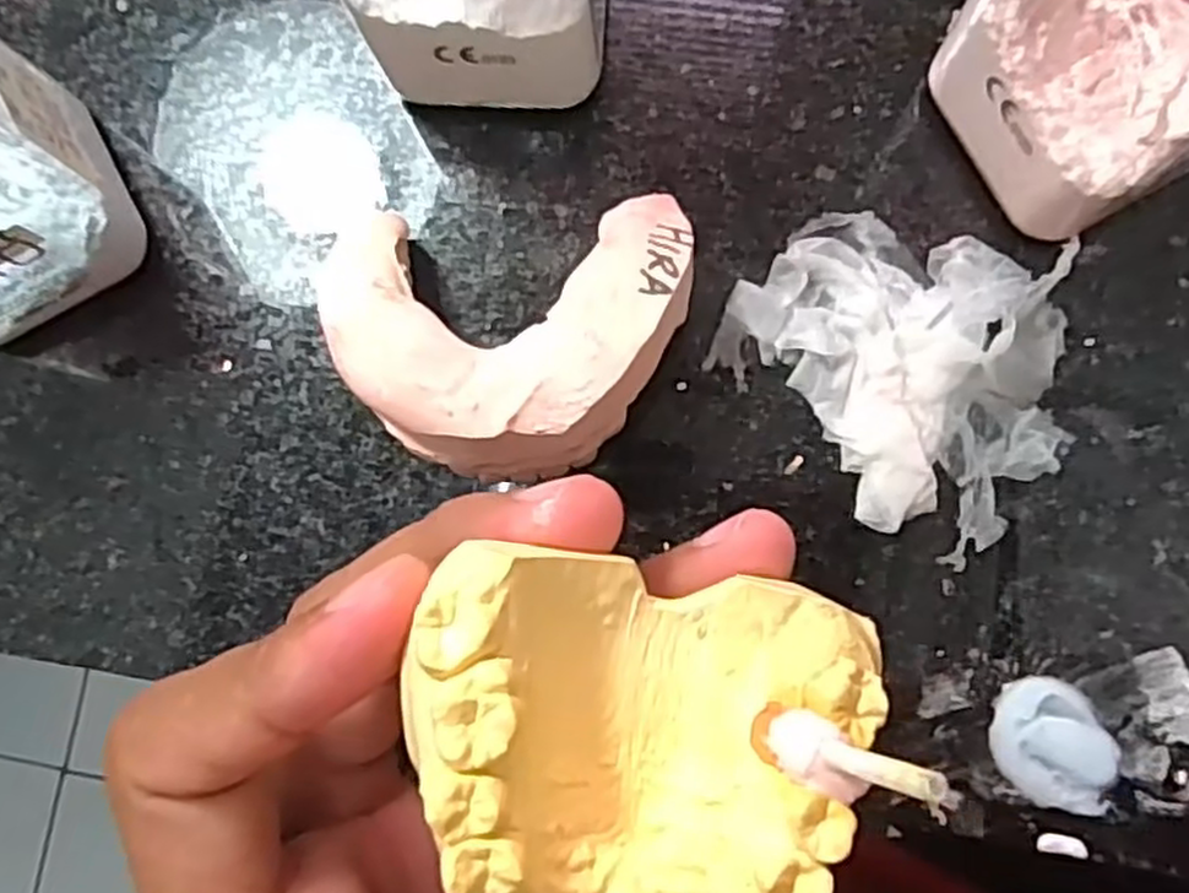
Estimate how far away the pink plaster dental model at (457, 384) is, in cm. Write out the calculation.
Edges: (318, 308), (689, 308)
Actual size ≈ 6.4 cm
Size in the image = 689 − 318 = 371 px
Focal length ≈ 920 px
Distance = focal length × actual size / size in the image = 920 × 6.4 / 371 = 15.9 cm
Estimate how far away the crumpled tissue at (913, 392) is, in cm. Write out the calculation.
Edges: (702, 363), (1057, 363)
Actual size ≈ 6.2 cm
Size in the image = 1057 − 702 = 355 px
Distance = focal length × actual size / size in the image = 920 × 6.2 / 355 = 16.1 cm
